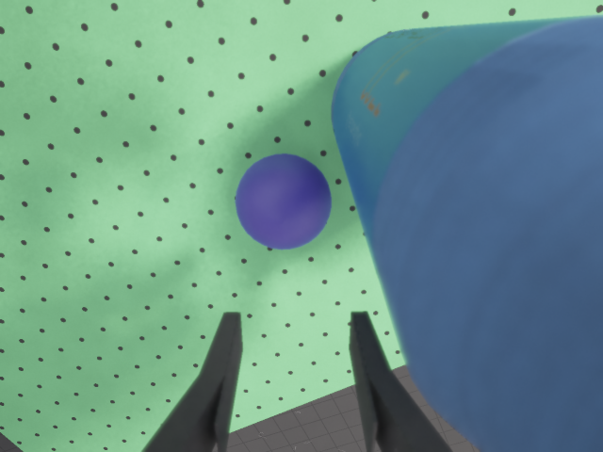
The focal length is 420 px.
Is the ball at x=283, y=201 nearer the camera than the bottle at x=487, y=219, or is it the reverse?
The bottle
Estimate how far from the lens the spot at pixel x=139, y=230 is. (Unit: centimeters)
21.6 centimeters
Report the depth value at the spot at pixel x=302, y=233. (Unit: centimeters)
17.2 centimeters
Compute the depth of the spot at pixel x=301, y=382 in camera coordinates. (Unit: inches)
10.2 inches
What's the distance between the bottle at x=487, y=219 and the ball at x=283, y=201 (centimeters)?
12.5 centimeters
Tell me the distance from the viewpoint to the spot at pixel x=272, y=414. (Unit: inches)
10.7 inches
